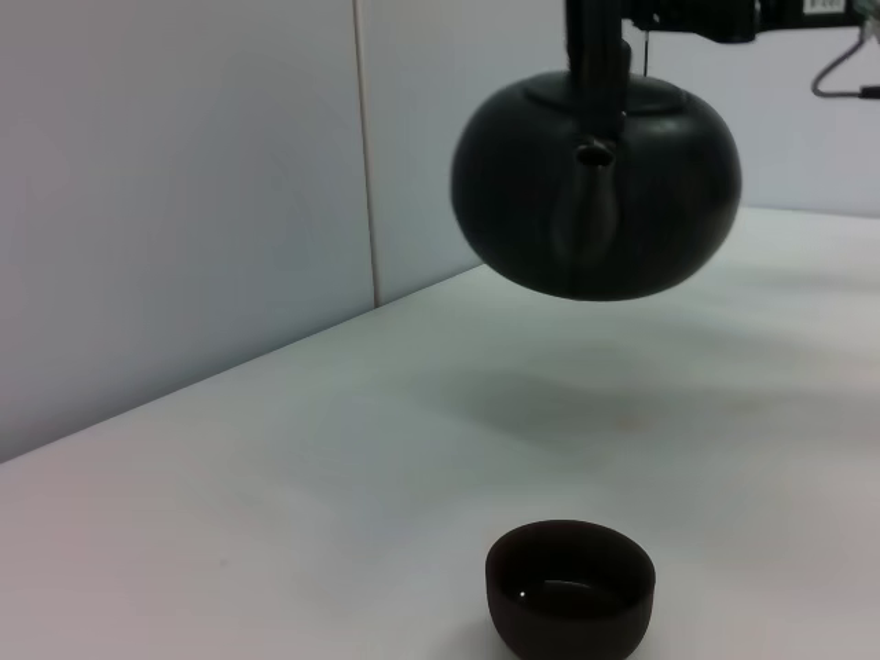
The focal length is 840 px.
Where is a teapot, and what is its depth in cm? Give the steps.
Location: (597, 178)
Opposite edges: (514, 281), (674, 87)
Apparent size = √((674 - 514)² + (281 - 87)²) = 251 px
Physical size ≈ 9.9 cm
Distance = focal length · physical size / apparent size = 840 · 9.9 / 251 = 33.1 cm
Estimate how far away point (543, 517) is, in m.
0.334
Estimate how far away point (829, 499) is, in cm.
33.5
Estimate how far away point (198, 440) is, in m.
0.416
